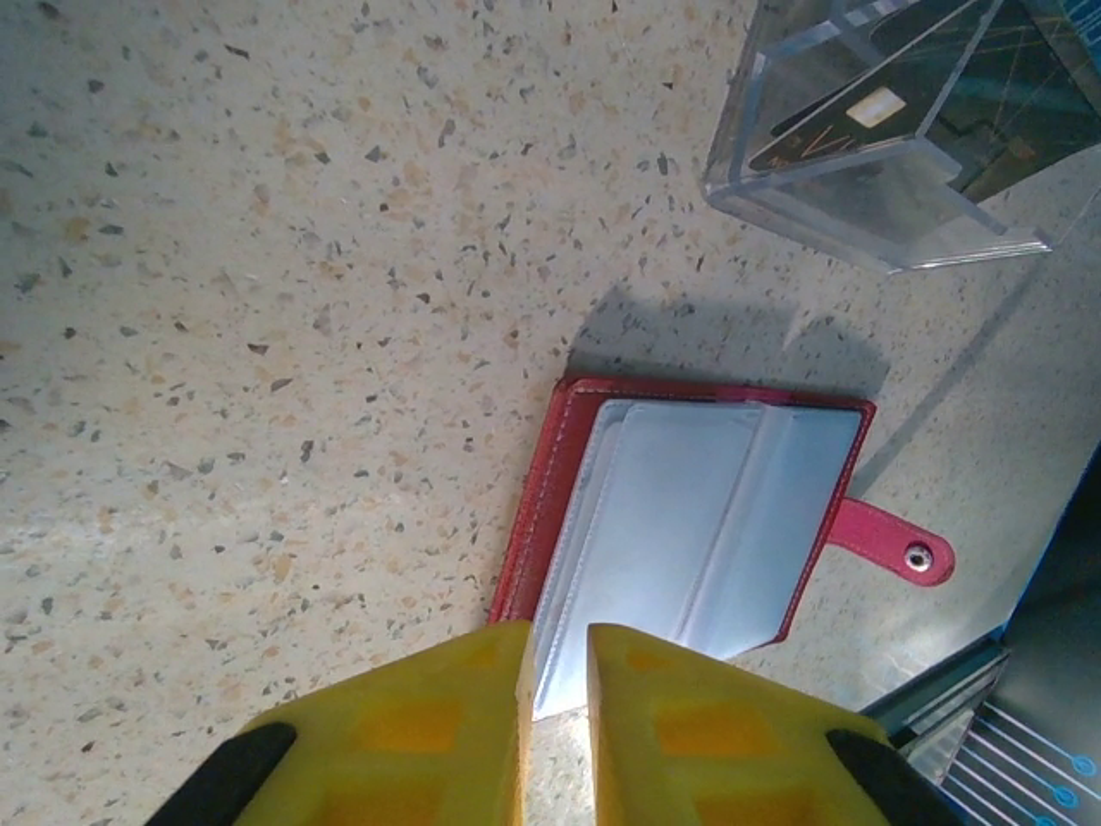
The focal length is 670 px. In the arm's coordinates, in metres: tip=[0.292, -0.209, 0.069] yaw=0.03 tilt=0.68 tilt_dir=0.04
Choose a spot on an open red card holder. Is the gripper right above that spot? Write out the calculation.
Open red card holder: pixel (706, 517)
Where the gripper would land: (376, 480)
Error right in the picture ≈ 0.093 m
Error up in the picture ≈ -0.044 m
Picture right, in the arm's axes = (cos(yaw), sin(yaw)) = (cos(0.03), sin(0.03)) = (1.000, 0.030)
Picture up, in the arm's axes = (-sin(yaw), cos(yaw)) = (-0.030, 1.000)
Move = error right × picture right + error up × picture up = 0.093 × (1.000, 0.030) + (-0.044) × (-0.030, 1.000) = (0.094, -0.041) m
Target = tip + move = (0.292, -0.209) + (0.094, -0.041) = (0.386, -0.250) m
Distance to move = √(0.094² + (-0.041)²) = 0.103 m
Lined up (within 0.02 m)? 0.103 ≥ 0.02, so no
